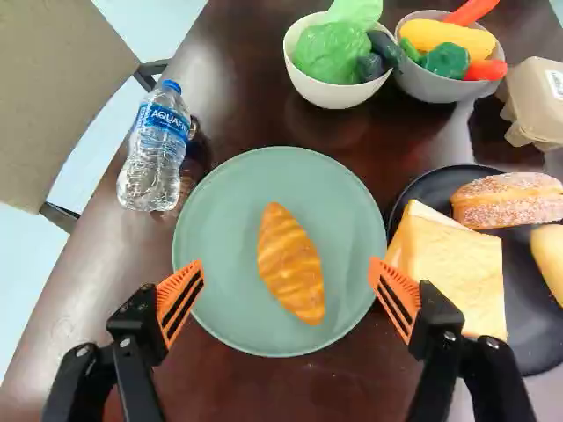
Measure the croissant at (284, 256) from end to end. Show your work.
True span ≈ 12.4 cm
Endpoints: (262, 220), (322, 318)
Span in pixels = √((322 − 262)² + (318 − 220)²) = 115 px
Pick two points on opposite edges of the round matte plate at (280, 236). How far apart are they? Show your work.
True span ≈ 25.7 cm
Endpoints: (253, 354), (301, 149)
Span in pixels = √((301 − 253)² + (354 − 149)²) = 211 px
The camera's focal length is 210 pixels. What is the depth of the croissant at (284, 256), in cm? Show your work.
Distance from the camera = focal length × true span ÷ span in pixels = 210 × 12.4 ÷ 115 = 22.6 cm
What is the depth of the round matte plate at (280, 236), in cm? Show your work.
Distance from the camera = focal length × true span ÷ span in pixels = 210 × 25.7 ÷ 211 = 25.6 cm
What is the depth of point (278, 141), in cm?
32.3
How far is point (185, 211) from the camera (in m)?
0.264
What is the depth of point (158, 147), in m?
0.256
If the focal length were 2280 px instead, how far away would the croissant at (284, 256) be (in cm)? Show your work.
Distance from the camera = focal length × true span ÷ span in pixels = 2280 × 12.4 ÷ 115 = 245.8 cm
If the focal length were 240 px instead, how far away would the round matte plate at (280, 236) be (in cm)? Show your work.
Distance from the camera = focal length × true span ÷ span in pixels = 240 × 25.7 ÷ 211 = 29.2 cm
